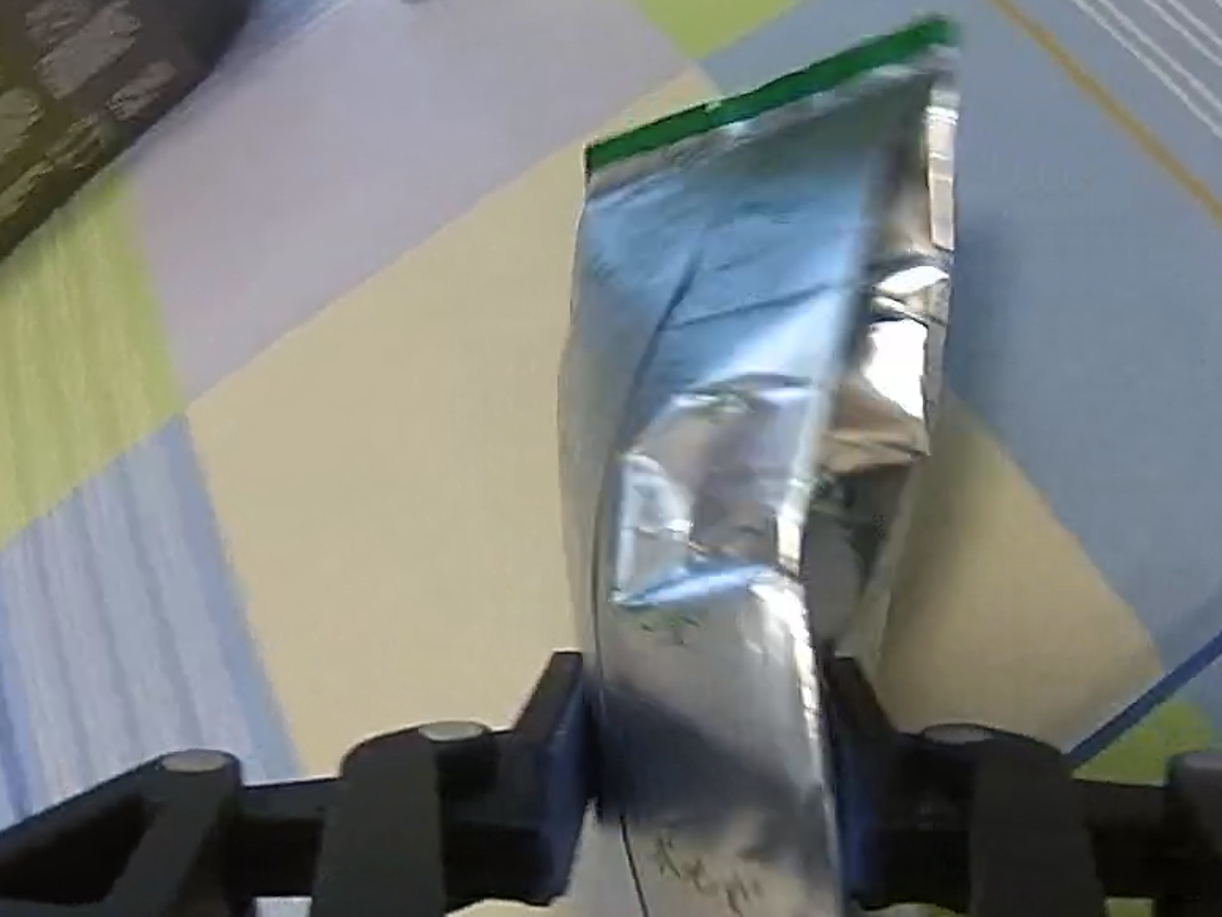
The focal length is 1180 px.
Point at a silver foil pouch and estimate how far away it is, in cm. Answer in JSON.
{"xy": [764, 248], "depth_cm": 13.6}
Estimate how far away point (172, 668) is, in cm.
22.4
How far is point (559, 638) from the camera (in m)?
0.211
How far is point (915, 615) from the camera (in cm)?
20.1
